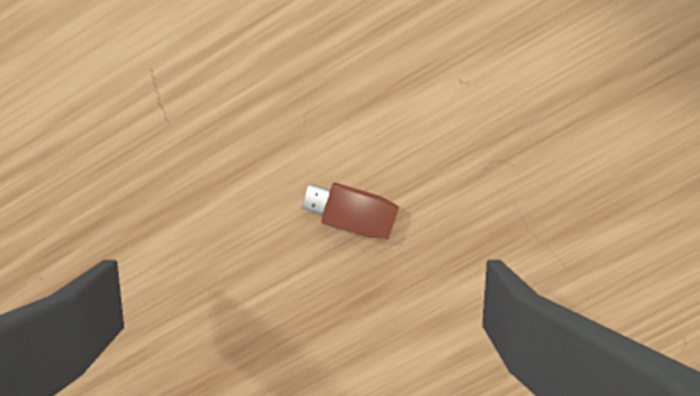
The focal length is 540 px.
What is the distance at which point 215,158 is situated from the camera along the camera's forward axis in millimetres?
169

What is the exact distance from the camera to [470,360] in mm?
184

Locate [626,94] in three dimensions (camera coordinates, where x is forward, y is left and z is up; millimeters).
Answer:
(166, -84, 31)

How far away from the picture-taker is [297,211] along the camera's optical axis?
0.566 feet

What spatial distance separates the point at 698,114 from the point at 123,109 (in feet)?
0.573

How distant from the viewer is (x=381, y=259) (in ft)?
0.578

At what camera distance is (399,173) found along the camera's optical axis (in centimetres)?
17.0

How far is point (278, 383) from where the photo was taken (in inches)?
7.30

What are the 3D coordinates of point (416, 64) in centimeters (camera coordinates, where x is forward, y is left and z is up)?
(16.3, -2.0, 3.9)

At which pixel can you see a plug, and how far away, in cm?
(352, 209), 16.7 cm

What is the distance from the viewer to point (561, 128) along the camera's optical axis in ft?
0.550

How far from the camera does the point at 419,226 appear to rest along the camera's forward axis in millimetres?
174
